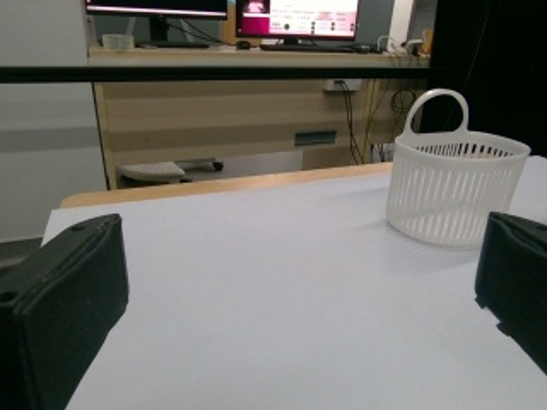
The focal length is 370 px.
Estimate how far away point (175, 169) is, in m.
2.046
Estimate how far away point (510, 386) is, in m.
0.222
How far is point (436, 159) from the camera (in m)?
0.335
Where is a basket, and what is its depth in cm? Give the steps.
Location: (457, 166)
Edges: (395, 146), (511, 200)
Size in the image = √((511 - 395)² + (200 - 146)²) = 128 px
True size ≈ 12.5 cm
Depth = focal length · true size / size in the image = 370 · 12.5 / 128 = 36.1 cm
